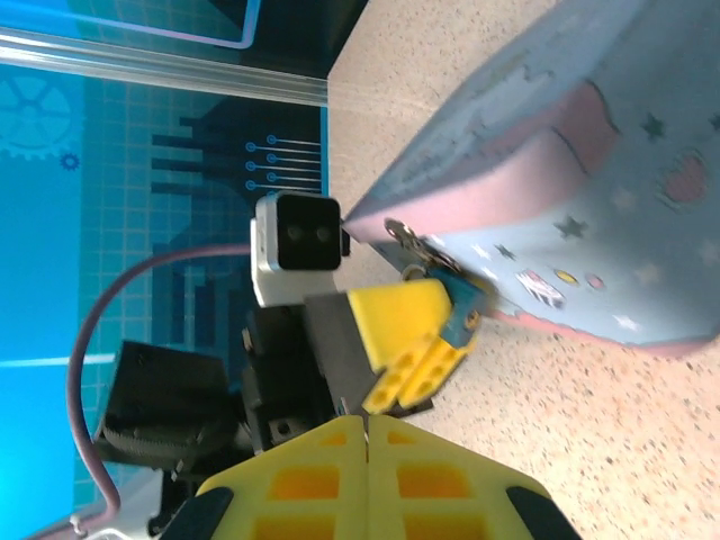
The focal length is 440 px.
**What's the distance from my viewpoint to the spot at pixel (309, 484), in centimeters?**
Somewhere near 7.3cm.

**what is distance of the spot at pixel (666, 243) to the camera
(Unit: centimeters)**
Looks like 10.4cm.

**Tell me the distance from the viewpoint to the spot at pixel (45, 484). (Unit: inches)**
Approximately 26.7in.

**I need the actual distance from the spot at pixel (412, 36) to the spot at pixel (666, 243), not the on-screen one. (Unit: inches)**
About 17.7in, straight-line.

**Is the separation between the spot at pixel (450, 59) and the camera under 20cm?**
no

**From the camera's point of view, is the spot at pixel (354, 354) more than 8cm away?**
yes

